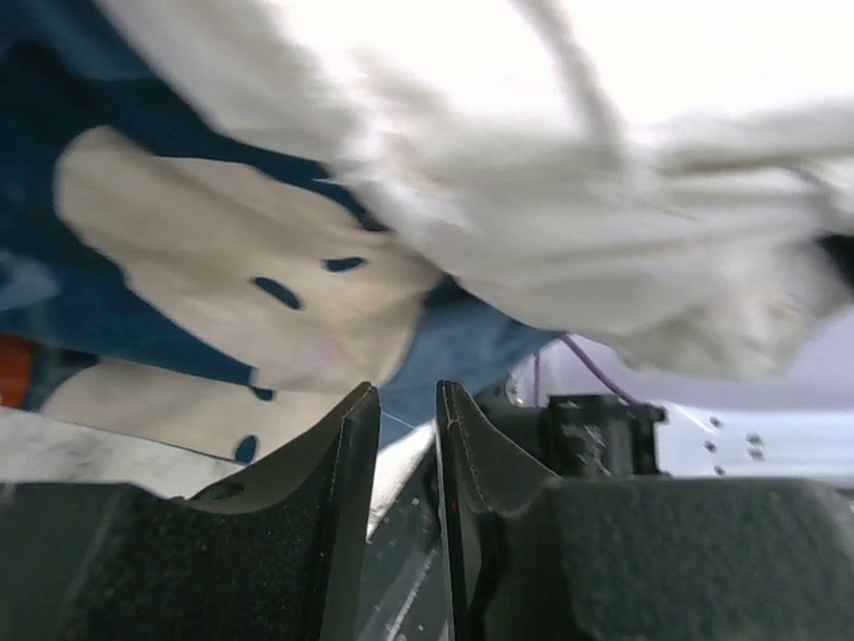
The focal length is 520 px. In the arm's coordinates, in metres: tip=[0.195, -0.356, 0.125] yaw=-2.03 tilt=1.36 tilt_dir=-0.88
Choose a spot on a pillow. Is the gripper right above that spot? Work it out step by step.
Pillow: pixel (601, 200)
Spot straight below the gripper: (163, 406)
Error right in the image: about -0.014 m, after correcting for the viewing angle (in raw pixels, the point is right of the landing spot)
Error up in the image: about 0.039 m
Image right, in the arm's axes = (cos(yaw), sin(yaw)) = (cos(-2.03), sin(-2.03)) = (-0.443, -0.896)
Image up, in the arm's axes = (-sin(yaw), cos(yaw)) = (0.896, -0.443)
Move = error right * image right + error up * image up = -0.014 * (-0.443, -0.896) + 0.039 * (0.896, -0.443) = (0.041, -0.005) m
Target = tip + move = (0.195, -0.356) + (0.041, -0.005) = (0.236, -0.361) m
Distance to move = sqrt(0.041^2 + (-0.005)^2) = 0.041 m
Lined up (within 0.02 m)? 0.041 >= 0.02, so no
